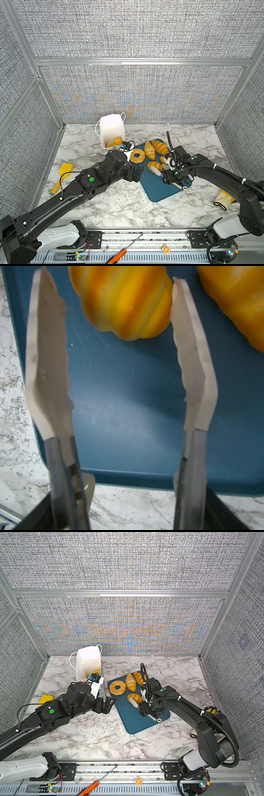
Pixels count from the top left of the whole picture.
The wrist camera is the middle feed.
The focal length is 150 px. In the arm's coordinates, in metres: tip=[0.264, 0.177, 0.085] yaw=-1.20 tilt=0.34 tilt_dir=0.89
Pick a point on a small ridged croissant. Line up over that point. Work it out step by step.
Small ridged croissant: pixel (124, 302)
Where the gripper would land: (142, 431)
Gap right in the image ≈ -0.007 m
Gap up in the image ≈ 0.104 m
Image right, in the arm's axes = (cos(yaw), sin(yaw)) = (cos(-1.20), sin(-1.20)) = (0.362, -0.932)
Image up, in the arm's axes = (-sin(yaw), cos(yaw)) = (0.932, 0.362)
Move = gap right · image right + gap up · image up = -0.007 · (0.362, -0.932) + 0.104 · (0.932, 0.362) = (0.094, 0.044) m
New position = tip + move = (0.264, 0.177) + (0.094, 0.044) = (0.358, 0.221) m
Distance to move = √(0.094² + 0.044²) = 0.104 m
Lined up already (within 0.02 m)? 0.104 ≥ 0.02, so no
